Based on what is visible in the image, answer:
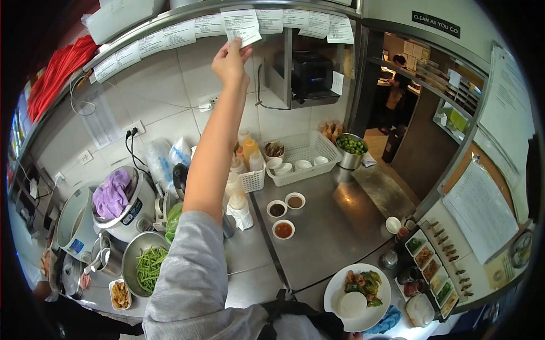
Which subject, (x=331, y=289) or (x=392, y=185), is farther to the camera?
(x=392, y=185)

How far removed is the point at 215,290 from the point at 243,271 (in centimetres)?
43.3

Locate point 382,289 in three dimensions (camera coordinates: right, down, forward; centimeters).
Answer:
(39.5, 40.5, 44.4)

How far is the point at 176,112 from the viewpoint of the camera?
647mm

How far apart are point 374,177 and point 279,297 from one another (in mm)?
822

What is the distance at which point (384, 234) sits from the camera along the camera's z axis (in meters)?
0.641

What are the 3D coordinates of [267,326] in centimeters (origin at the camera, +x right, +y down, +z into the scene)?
(-0.9, 21.6, 18.4)

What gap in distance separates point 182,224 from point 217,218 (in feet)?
0.250

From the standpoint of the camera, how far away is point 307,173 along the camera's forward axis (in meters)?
0.834

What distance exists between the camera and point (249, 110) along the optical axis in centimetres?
78.7

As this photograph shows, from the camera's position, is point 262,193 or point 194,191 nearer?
point 194,191

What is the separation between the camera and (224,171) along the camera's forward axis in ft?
0.998

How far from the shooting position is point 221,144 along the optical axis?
0.286 m

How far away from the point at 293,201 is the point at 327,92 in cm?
46.6

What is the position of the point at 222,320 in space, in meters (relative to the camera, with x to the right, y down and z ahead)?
(-0.061, 0.170, 0.149)

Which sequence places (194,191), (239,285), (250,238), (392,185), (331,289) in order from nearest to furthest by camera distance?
(194,191), (331,289), (239,285), (250,238), (392,185)

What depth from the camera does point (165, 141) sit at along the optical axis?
70.4cm

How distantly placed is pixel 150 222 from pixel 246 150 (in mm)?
549

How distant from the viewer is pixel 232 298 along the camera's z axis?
0.491 metres

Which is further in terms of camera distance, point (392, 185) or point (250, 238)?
point (392, 185)

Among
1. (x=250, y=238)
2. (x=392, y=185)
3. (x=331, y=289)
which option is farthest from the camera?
(x=392, y=185)

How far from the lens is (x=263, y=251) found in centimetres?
62.8

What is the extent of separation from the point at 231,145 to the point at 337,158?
26.65 inches
